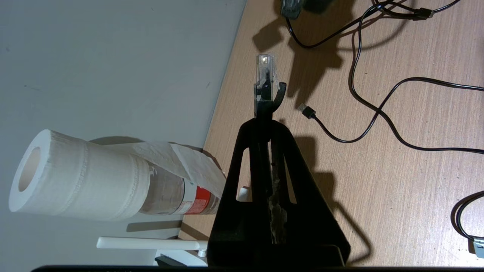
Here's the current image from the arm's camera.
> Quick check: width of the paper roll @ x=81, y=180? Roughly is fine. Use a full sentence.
From the image, the width of the paper roll @ x=81, y=180 is estimated at 3 inches.
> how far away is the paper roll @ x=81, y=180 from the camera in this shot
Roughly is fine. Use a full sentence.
The paper roll @ x=81, y=180 is at a depth of 9 inches.
